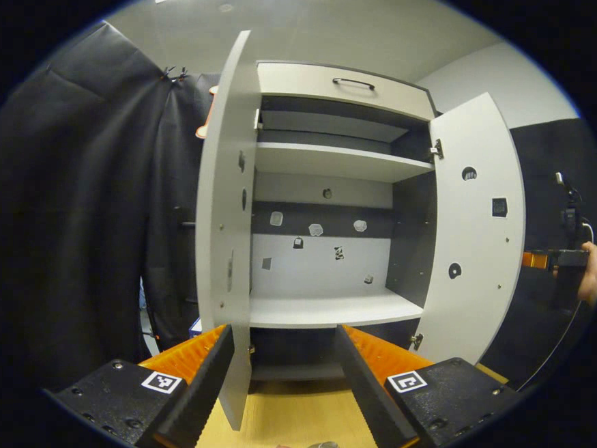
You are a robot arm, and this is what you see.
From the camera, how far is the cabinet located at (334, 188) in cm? 71.6 centimetres
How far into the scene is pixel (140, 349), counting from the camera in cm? 53.5 centimetres
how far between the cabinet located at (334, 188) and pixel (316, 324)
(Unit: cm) 48.2 centimetres
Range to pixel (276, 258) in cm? 69.9 centimetres
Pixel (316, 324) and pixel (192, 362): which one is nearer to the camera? pixel (192, 362)
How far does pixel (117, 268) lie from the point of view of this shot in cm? 48.8 centimetres
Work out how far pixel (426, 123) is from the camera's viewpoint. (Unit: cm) 48.7 centimetres
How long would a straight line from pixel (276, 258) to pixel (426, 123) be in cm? 66.9 centimetres
